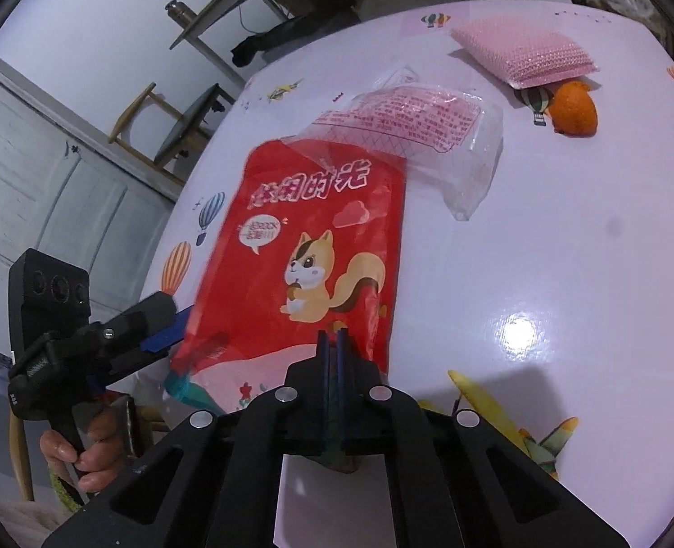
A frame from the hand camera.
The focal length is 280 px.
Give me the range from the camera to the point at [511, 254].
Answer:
10.2 centimeters
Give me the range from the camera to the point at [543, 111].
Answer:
11.1 centimeters
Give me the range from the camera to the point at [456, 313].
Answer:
10.7 centimeters
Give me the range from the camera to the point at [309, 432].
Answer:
6.5 centimeters
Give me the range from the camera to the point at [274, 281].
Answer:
15.0 centimeters
